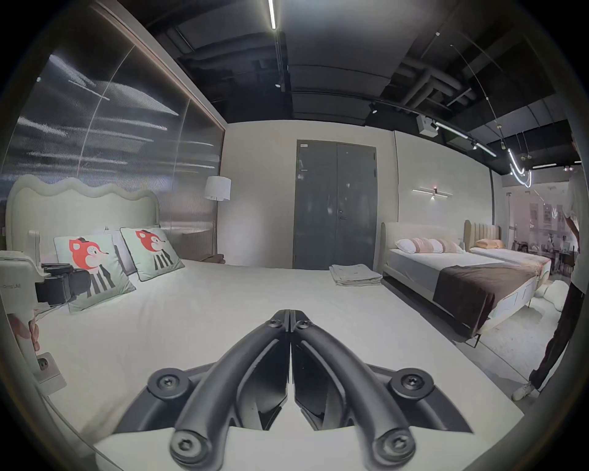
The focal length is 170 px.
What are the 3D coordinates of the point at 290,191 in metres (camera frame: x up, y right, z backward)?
(0.751, -0.070, -2.845)

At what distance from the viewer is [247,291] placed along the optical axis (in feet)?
2.832

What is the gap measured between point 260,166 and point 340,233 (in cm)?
178.9

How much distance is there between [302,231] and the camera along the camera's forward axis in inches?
113.79

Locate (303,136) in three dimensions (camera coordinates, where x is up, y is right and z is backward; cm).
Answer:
(176.2, 15.4, -276.1)

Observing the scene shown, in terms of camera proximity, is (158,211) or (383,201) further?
(383,201)

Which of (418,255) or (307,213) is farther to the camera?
(307,213)

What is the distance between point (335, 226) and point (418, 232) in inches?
60.30

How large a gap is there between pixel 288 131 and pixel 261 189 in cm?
118.3

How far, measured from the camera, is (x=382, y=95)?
2.408 m

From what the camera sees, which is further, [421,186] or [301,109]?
[421,186]

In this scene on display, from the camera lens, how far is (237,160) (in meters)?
2.829

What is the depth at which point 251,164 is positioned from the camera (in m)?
2.827

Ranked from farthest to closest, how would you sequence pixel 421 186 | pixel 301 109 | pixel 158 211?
pixel 421 186
pixel 301 109
pixel 158 211

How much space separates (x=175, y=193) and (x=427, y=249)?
361.4 cm

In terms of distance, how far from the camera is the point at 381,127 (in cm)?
269.0

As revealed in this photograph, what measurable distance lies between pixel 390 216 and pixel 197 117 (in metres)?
3.536

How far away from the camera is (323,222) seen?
286.9 cm

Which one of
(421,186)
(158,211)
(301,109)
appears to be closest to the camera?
(158,211)

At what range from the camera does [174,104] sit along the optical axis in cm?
134.6

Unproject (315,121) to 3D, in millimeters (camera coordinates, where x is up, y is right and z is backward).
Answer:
(2091, 377, -2725)

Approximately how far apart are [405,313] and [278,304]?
0.572 metres

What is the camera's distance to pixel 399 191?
2.745 metres
